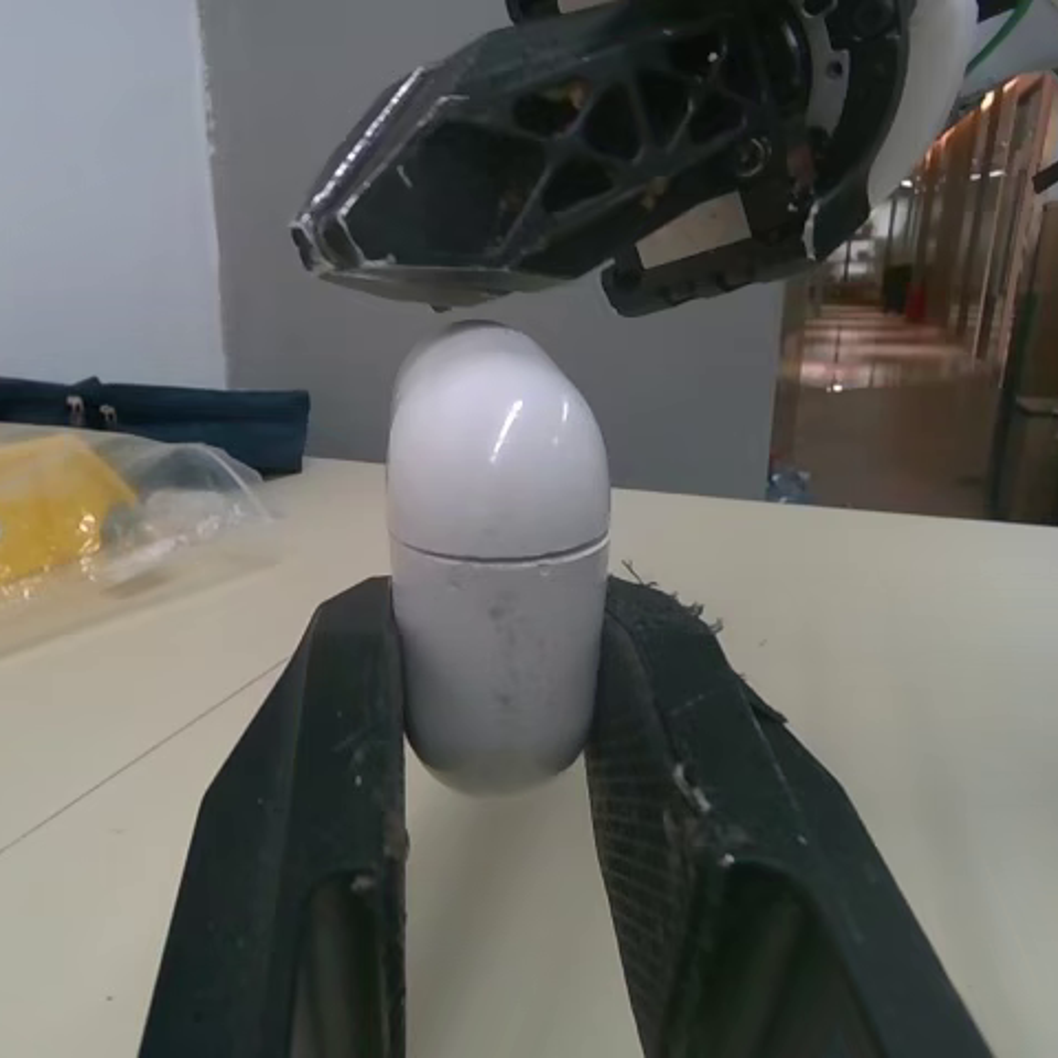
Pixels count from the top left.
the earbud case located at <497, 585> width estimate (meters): 0.020
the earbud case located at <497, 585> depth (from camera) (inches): 2.9
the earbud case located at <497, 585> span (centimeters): 4.5
